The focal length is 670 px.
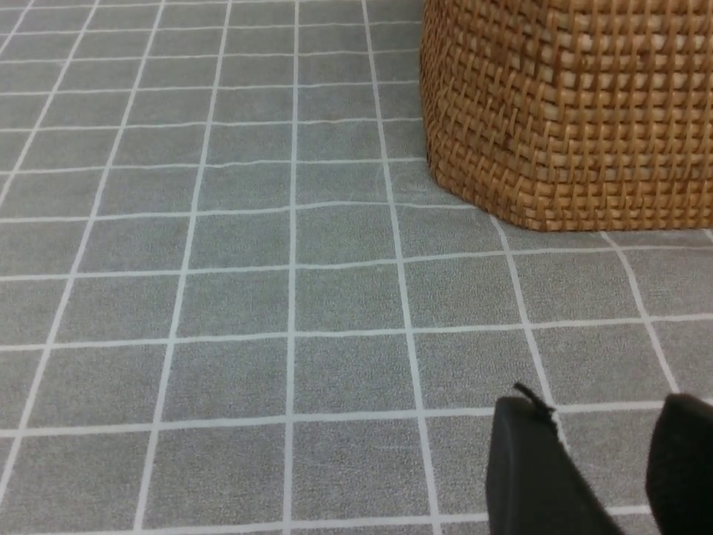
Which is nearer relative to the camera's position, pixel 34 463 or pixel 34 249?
pixel 34 463

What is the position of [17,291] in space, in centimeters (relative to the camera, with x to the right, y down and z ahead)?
(-15.2, 1.1, 29.7)

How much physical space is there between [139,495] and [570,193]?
22.1 cm

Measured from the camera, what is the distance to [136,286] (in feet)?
0.983

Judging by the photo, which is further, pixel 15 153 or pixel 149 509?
pixel 15 153

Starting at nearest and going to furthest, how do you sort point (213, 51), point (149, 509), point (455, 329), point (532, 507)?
point (532, 507), point (149, 509), point (455, 329), point (213, 51)

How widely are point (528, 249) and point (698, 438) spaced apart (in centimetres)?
22.2

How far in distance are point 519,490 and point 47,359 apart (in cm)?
23.4

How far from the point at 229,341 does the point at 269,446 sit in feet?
0.176

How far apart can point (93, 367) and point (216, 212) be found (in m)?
0.104

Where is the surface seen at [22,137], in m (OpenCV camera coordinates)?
(-0.193, -0.075, 0.385)

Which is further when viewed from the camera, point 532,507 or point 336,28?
point 336,28

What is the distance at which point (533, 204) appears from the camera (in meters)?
0.316

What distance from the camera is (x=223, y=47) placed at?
1.513 ft

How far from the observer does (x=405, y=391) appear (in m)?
0.260

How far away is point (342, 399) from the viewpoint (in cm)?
25.7

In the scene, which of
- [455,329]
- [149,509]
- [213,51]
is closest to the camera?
[149,509]

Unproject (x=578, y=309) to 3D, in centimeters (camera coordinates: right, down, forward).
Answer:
(9.6, 1.8, 29.2)

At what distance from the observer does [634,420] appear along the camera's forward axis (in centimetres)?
25.3

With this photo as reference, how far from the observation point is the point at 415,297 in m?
0.296

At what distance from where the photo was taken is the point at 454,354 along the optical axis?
27.3cm

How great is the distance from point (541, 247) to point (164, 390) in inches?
7.17

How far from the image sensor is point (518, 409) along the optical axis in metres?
0.108
